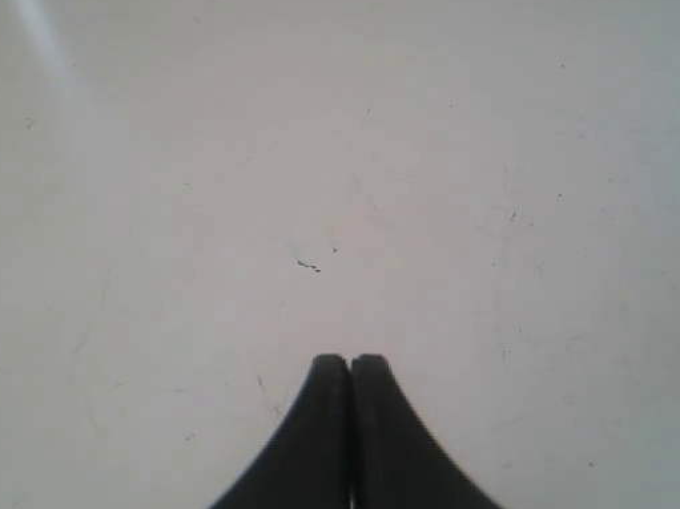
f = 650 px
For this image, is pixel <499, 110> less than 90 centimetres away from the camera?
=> Yes.
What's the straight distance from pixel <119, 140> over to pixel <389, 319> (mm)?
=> 236 millimetres.
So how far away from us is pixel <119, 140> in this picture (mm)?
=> 428 millimetres.
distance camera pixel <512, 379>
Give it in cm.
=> 27.0 centimetres.
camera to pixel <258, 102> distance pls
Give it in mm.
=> 446 millimetres.
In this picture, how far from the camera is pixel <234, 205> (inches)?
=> 14.4 inches.
